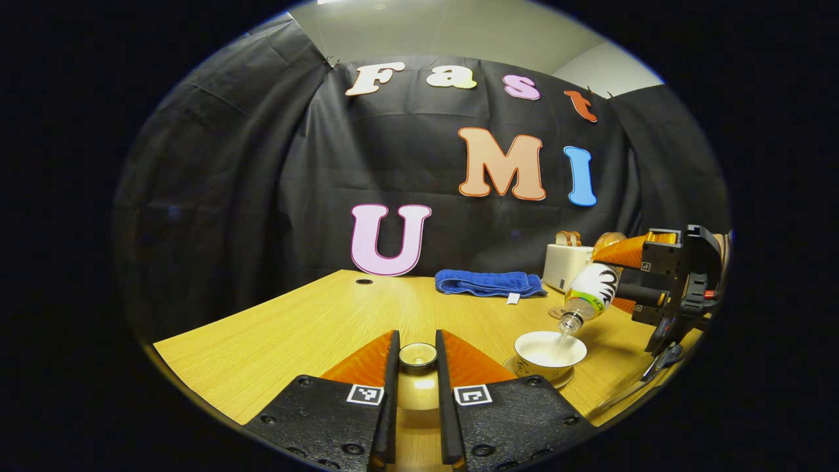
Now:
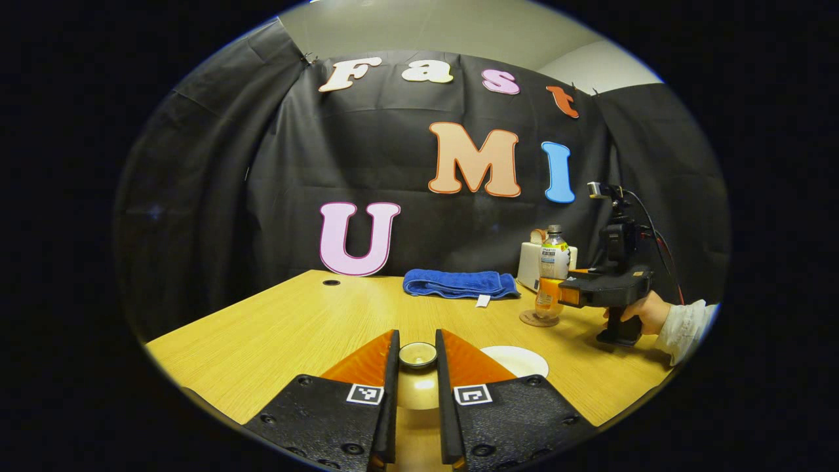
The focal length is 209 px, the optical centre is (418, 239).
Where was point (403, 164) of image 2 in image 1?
[433, 168]
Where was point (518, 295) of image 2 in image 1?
[545, 294]
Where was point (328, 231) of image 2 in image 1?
[359, 232]
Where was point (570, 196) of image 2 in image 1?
[592, 199]
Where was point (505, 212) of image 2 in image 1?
[531, 215]
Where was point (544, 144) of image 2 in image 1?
[566, 149]
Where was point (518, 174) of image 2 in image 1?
[543, 177]
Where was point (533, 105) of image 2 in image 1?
[554, 111]
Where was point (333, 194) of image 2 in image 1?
[364, 196]
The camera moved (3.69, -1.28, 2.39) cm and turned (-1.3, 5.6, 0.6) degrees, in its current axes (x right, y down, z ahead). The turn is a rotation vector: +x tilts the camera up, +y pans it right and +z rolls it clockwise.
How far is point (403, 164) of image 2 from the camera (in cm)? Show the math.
Same point in image 1: (433, 168)
Lens distortion: too large to triangulate
Depth by eye ≈ 73.3 cm
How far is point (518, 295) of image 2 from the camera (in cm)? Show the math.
Same point in image 1: (545, 294)
Lens distortion: too large to triangulate
Depth by eye ≈ 52.4 cm
